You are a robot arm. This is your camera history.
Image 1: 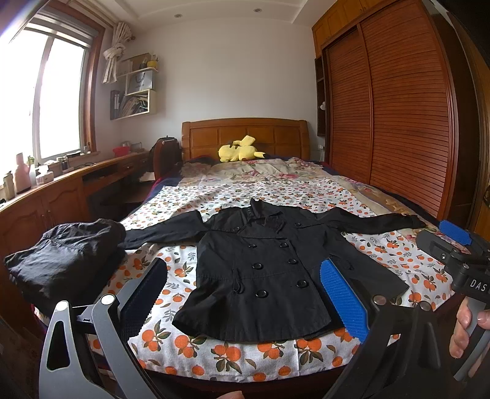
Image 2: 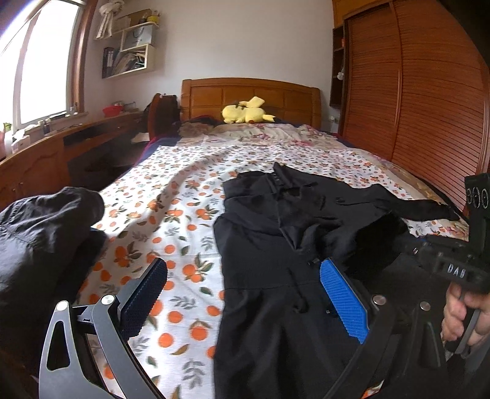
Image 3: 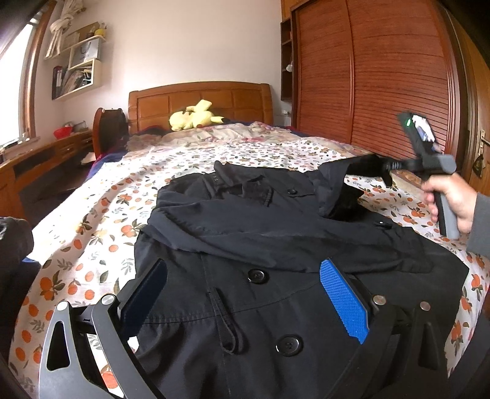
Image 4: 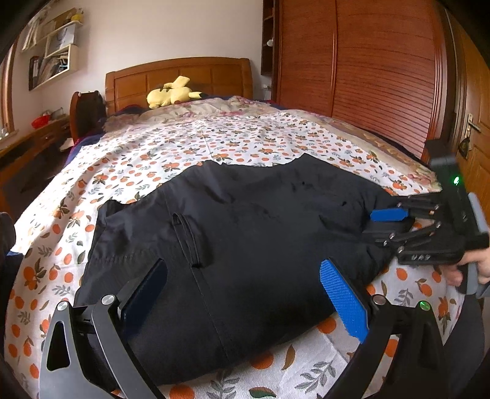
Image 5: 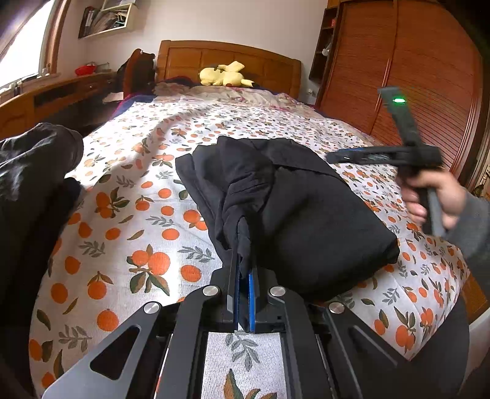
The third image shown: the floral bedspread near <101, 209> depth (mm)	373
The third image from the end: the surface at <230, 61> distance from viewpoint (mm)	1580
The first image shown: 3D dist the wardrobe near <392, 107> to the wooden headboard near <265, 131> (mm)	1455
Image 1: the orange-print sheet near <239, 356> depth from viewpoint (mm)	238
